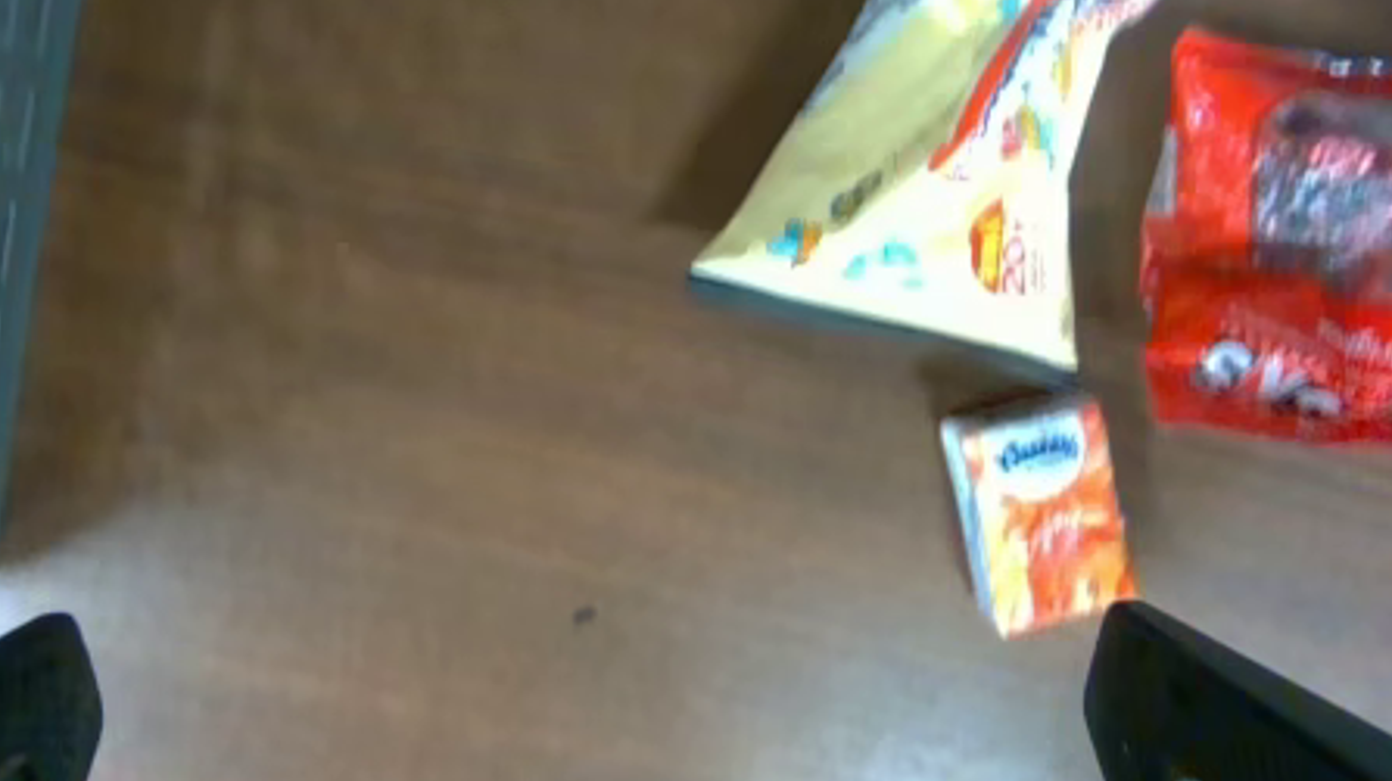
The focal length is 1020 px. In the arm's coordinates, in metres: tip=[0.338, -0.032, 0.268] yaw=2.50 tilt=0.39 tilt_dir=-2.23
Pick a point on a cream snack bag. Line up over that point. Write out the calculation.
Cream snack bag: pixel (898, 228)
Going straight down, the gripper lands at: (593, 352)
Gap right in the picture: about 0.094 m
Gap up in the picture: about 0.045 m
Picture right, in the arm's axes = (cos(yaw), sin(yaw)) = (cos(2.50), sin(2.50)) = (-0.801, 0.598)
Picture up, in the arm's axes = (-sin(yaw), cos(yaw)) = (-0.598, -0.801)
Move = gap right * picture right + gap up * picture up = 0.094 * (-0.801, 0.598) + 0.045 * (-0.598, -0.801) = (-0.102, 0.020) m
Target = tip + move = (0.338, -0.032) + (-0.102, 0.020) = (0.236, -0.012) m
Length of the move = sqrt((-0.102)^2 + 0.020^2) = 0.104 m
Lined up before moving (within 0.02 m)? 0.104 >= 0.02, so no
